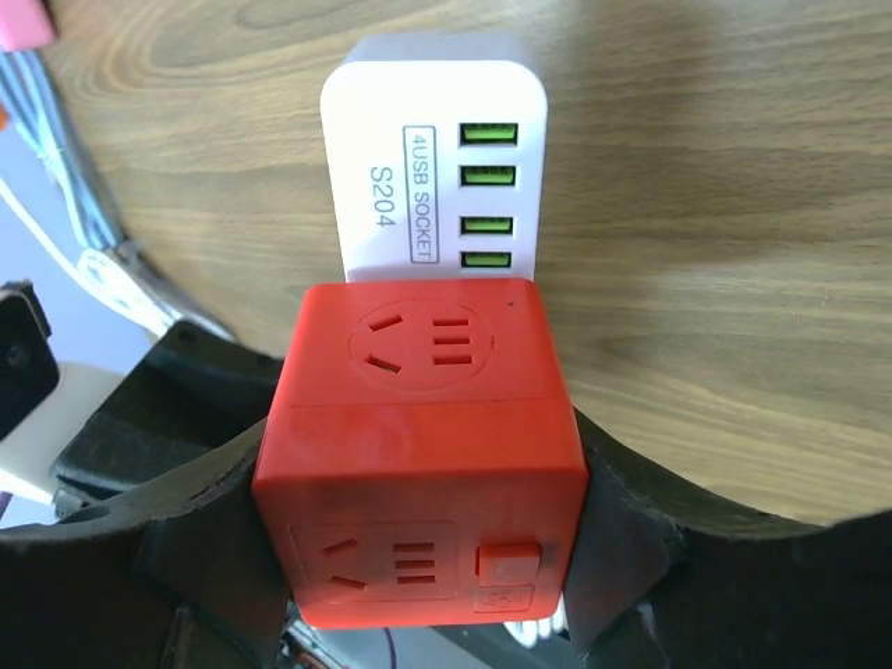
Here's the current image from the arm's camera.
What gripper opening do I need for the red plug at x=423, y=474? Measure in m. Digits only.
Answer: 0.054
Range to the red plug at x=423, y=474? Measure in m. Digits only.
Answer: 0.089
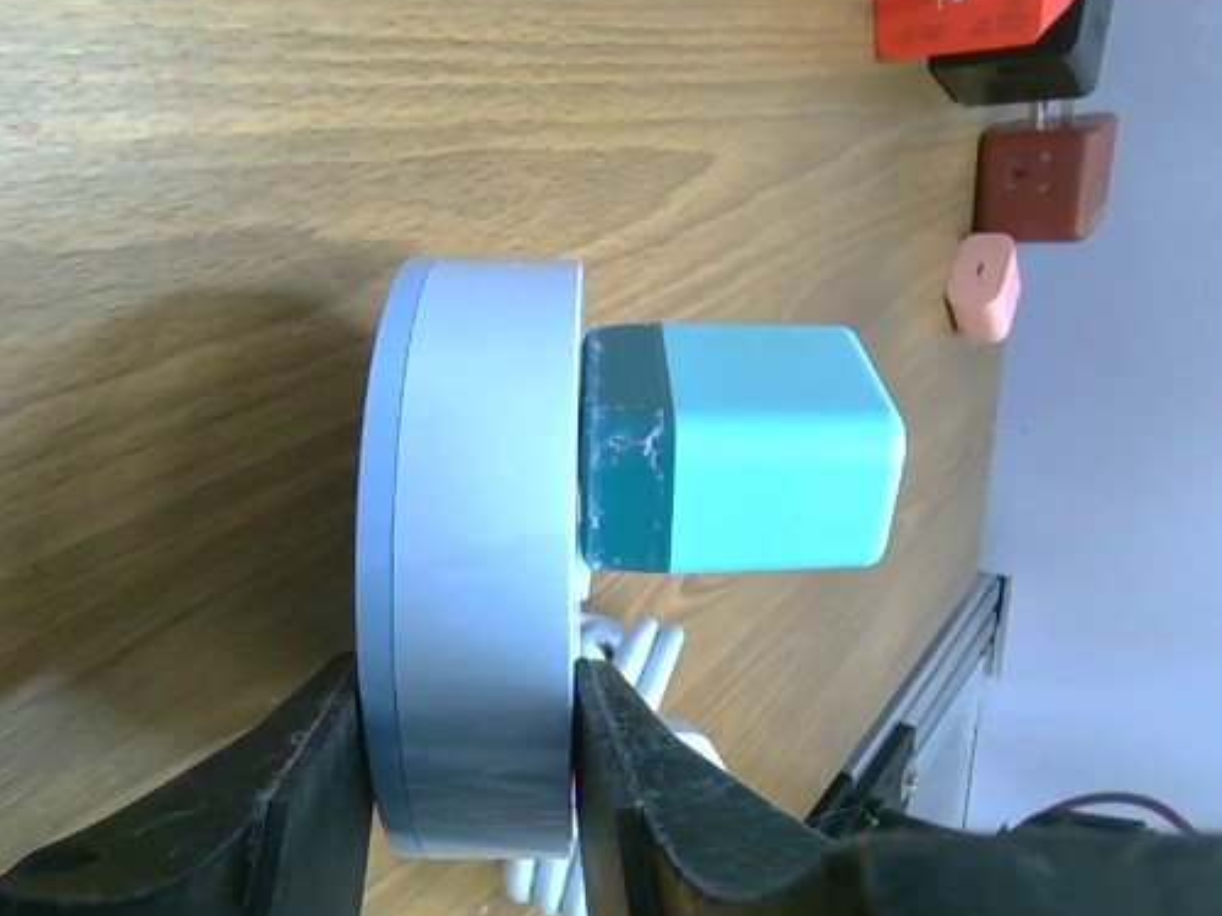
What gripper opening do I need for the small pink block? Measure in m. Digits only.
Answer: 0.038
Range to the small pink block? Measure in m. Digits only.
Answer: 0.501
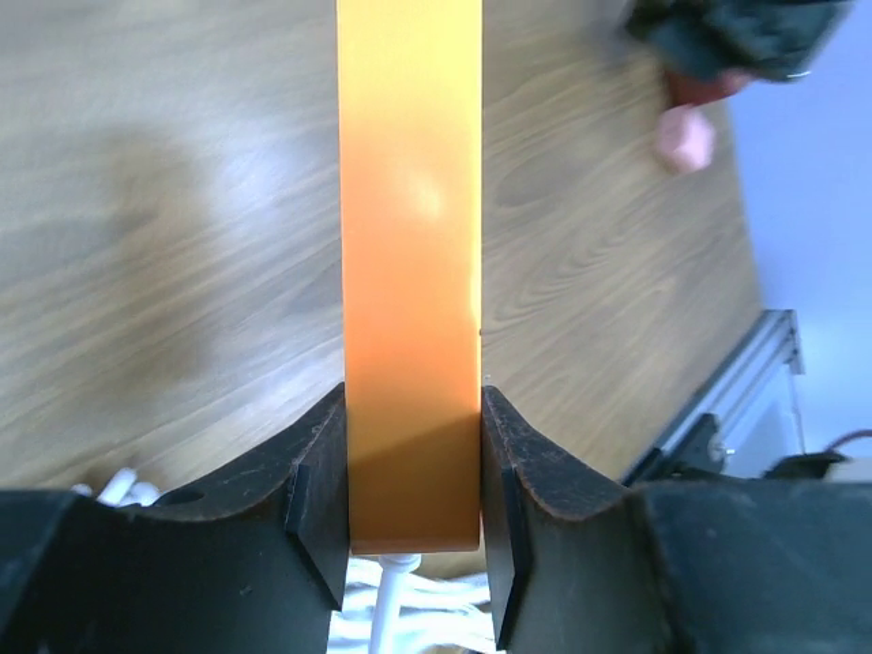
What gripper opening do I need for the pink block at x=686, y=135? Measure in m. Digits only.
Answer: 0.052
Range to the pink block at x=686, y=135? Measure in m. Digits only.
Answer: 0.452
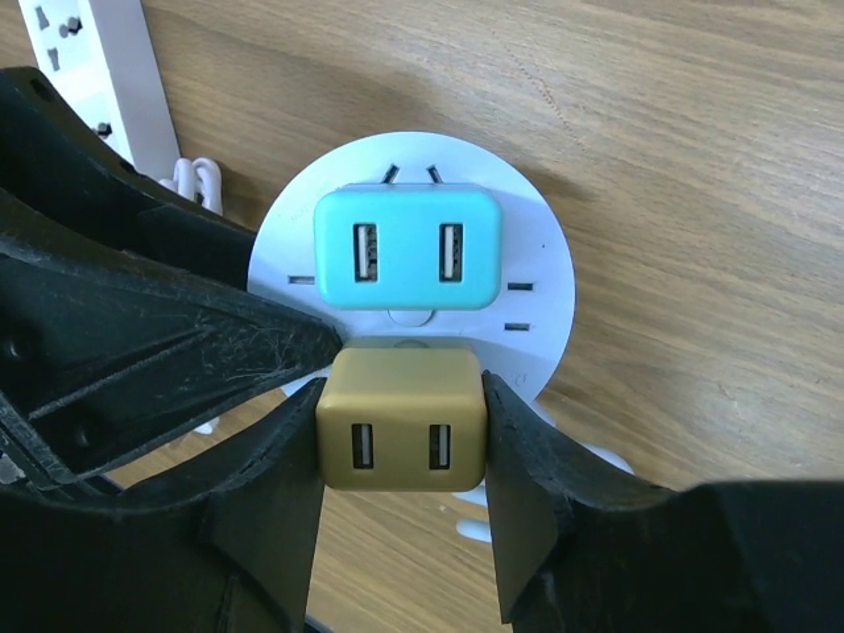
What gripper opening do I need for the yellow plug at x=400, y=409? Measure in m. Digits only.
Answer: 0.039
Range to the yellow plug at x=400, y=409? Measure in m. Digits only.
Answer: 0.119
